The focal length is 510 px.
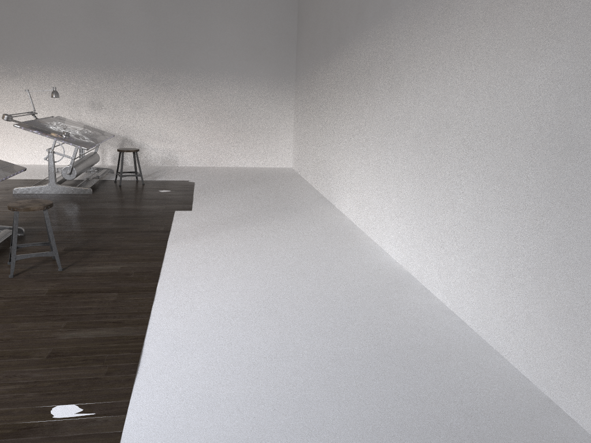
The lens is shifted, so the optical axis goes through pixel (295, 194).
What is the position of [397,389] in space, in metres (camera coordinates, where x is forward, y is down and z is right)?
(2.56, 0.97, 0.51)

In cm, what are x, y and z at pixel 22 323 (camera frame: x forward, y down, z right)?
(309, 78, -165)

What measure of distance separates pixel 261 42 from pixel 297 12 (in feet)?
2.83

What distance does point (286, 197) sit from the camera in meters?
7.10

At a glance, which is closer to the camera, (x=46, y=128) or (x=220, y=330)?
(x=220, y=330)

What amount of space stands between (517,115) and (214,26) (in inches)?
291

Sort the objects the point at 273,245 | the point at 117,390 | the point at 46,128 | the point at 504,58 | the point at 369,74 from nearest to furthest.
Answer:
the point at 117,390 → the point at 504,58 → the point at 273,245 → the point at 369,74 → the point at 46,128

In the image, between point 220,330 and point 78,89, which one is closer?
point 220,330

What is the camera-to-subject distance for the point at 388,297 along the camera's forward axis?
3718 mm

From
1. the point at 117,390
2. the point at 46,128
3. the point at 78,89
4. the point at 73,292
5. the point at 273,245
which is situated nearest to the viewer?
the point at 117,390

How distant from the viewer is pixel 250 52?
937 cm

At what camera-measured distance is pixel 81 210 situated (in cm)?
592

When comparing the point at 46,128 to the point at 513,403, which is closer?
the point at 513,403

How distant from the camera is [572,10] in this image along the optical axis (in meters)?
2.38

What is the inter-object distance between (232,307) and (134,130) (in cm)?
665

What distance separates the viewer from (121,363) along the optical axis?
8.83ft

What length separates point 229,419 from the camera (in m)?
2.27

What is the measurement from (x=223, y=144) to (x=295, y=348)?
707 cm

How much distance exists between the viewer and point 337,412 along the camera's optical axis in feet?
7.71

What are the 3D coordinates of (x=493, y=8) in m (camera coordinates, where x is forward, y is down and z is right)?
(3.03, -1.10, 1.17)

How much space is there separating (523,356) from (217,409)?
5.35 ft

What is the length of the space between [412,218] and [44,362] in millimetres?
2822

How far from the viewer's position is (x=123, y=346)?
286 cm
